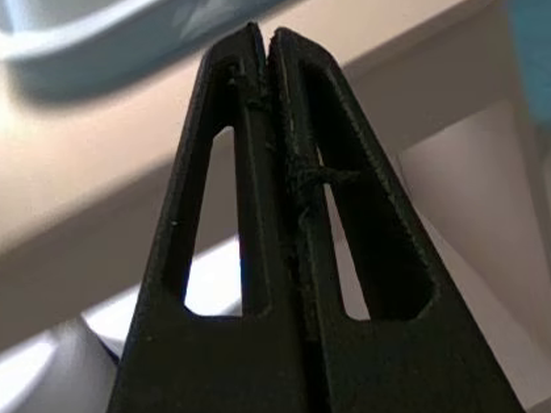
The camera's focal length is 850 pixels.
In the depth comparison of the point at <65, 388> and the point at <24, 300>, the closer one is the point at <24, 300>.
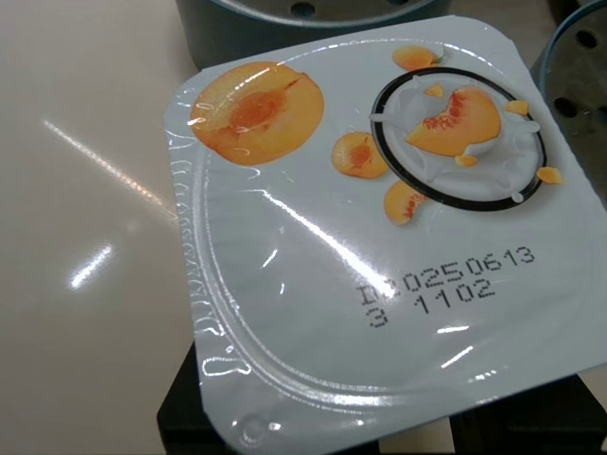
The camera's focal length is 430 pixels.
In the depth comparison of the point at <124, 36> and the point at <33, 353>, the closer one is the point at <33, 353>.
